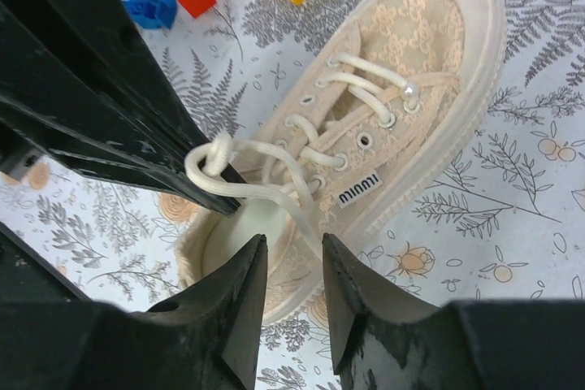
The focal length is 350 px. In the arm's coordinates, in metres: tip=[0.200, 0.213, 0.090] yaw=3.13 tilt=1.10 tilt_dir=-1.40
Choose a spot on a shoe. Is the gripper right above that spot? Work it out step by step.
Shoe: at (377, 117)
Spot straight below the gripper: (309, 245)
Gap right in the image ≈ 0.034 m
Gap up in the image ≈ 0.063 m
Image right, in the arm's axes = (cos(yaw), sin(yaw)) = (cos(3.13), sin(3.13)) = (-1.000, 0.012)
Image up, in the arm's axes = (-sin(yaw), cos(yaw)) = (-0.012, -1.000)
Move = gap right × image right + gap up × image up = 0.034 × (-1.000, 0.012) + 0.063 × (-0.012, -1.000) = (-0.035, -0.063) m
Target = tip + move = (0.200, 0.213) + (-0.035, -0.063) = (0.165, 0.150) m
Distance to move = √((-0.035)² + (-0.063)²) = 0.072 m
Lined up (within 0.02 m)? 0.072 ≥ 0.02, so no
